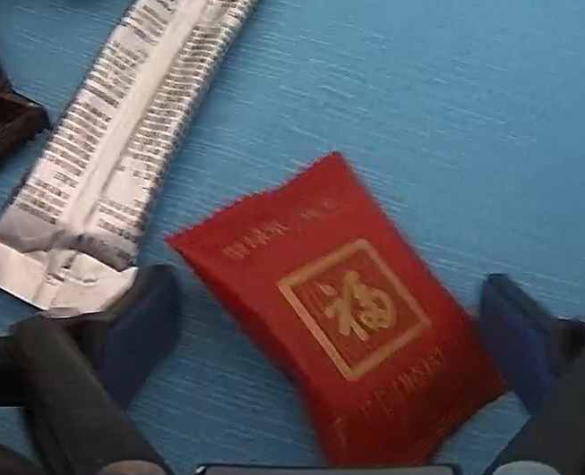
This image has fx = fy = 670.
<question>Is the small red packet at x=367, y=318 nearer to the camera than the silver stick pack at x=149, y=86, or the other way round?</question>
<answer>The small red packet.</answer>
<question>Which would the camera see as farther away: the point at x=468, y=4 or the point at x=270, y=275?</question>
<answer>The point at x=468, y=4.</answer>
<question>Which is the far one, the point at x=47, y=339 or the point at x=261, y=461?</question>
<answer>The point at x=261, y=461.</answer>
